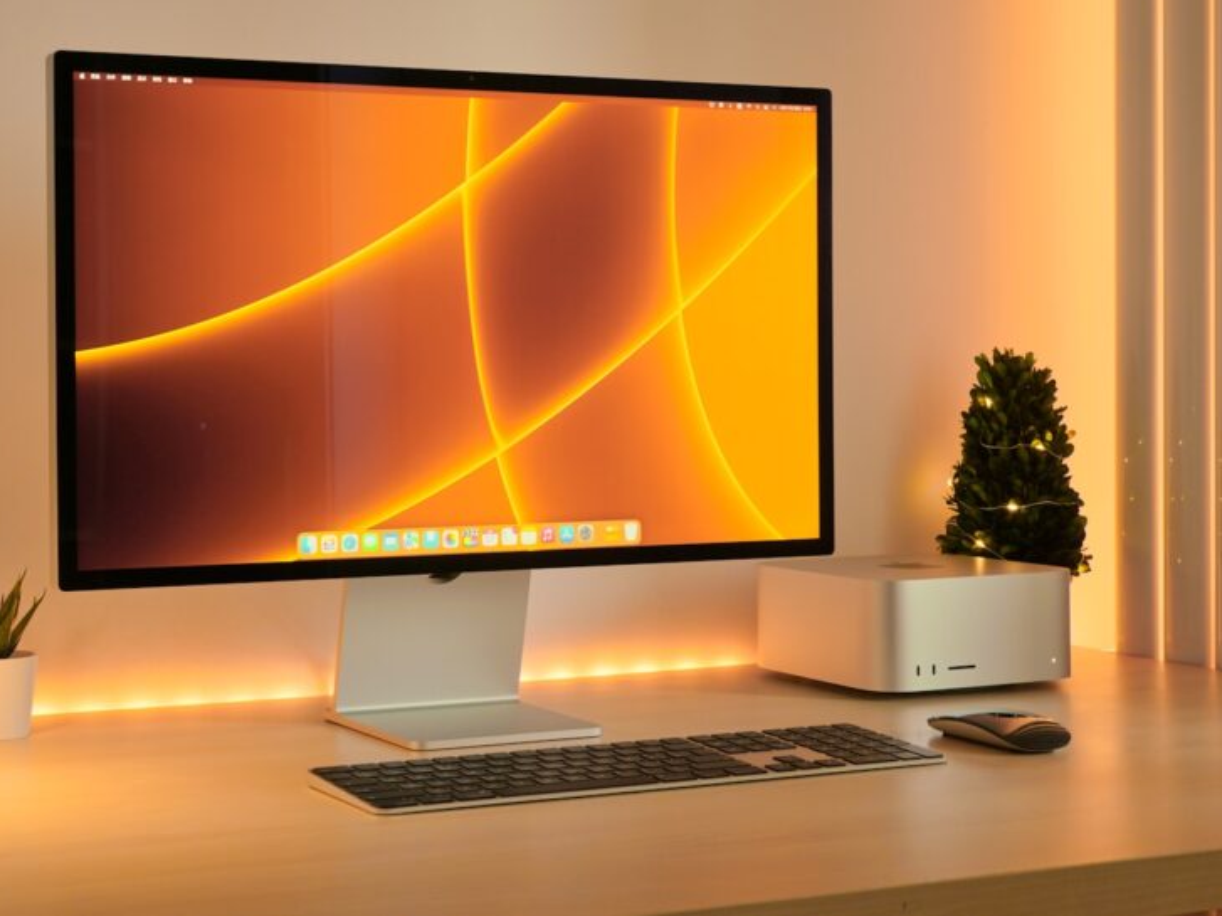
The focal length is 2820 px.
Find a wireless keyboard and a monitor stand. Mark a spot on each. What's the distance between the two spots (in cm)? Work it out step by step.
Wireless keyboard: at (614, 770), depth ≈ 186.7 cm
Monitor stand: at (439, 663), depth ≈ 210.5 cm
Difference across the image ≈ 11.8 cm
Depth difference = 210.5 − 186.7 = 23.8 cm
Straight-line distance = √(difference across the image² + depth difference²) = √(11.8² + 23.8²) = 26.6 cm
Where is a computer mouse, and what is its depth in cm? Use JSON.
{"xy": [1006, 730], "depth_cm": 194.7}
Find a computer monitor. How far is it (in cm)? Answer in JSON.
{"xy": [436, 348], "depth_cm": 204.0}
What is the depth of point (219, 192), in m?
1.987
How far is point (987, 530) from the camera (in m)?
2.414
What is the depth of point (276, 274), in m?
2.000
